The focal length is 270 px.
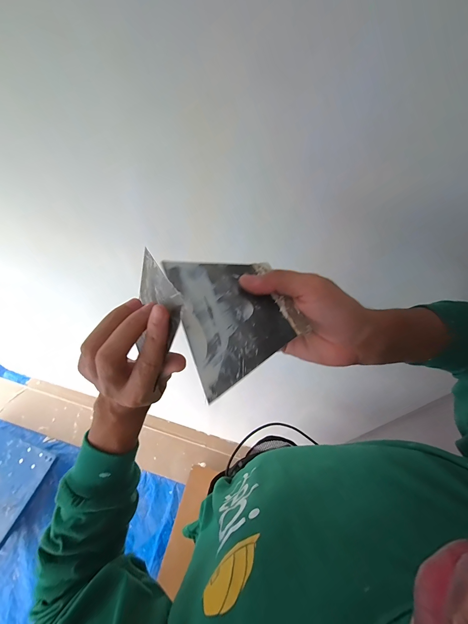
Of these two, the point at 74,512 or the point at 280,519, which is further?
the point at 74,512

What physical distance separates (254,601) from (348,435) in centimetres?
89.4

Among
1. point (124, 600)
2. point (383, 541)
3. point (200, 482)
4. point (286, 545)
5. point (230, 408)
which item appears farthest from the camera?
point (200, 482)

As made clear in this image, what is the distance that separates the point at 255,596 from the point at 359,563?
80mm

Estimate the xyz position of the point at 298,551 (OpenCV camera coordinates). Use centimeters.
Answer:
(5.1, 19.0, 21.6)

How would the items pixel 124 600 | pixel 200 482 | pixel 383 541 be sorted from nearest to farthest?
pixel 383 541, pixel 124 600, pixel 200 482

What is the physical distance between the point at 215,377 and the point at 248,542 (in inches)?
6.83

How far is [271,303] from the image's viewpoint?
0.241 m

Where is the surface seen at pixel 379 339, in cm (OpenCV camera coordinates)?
(13.0, 2.4, 24.4)

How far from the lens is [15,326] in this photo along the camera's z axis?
1898 mm

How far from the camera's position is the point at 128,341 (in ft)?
0.688

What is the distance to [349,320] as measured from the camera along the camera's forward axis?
0.747 feet

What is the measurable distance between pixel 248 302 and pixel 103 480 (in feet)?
0.842

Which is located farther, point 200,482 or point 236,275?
point 200,482

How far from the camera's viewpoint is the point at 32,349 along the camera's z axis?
1.994 m

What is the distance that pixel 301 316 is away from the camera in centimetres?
23.3

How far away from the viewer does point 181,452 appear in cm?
164.4

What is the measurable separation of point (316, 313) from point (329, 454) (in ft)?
0.756

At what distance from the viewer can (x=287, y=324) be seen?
229mm

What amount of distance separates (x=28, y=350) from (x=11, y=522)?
1.057m

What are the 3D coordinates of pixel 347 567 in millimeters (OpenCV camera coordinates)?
(80, 180, 192)

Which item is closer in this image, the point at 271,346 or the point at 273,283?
the point at 271,346

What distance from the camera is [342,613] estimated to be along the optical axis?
6.69 inches
